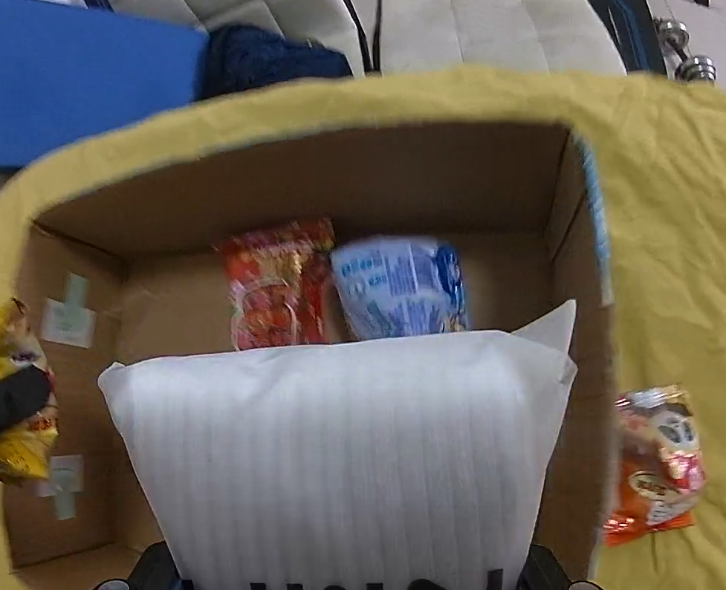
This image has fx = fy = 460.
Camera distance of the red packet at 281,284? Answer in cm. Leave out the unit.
26

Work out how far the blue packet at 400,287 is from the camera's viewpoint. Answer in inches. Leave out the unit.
9

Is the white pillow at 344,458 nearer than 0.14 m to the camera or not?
yes

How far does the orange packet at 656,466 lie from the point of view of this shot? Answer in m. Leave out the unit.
0.18

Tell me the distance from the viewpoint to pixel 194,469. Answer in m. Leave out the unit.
0.08

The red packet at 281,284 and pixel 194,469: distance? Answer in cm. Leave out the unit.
19

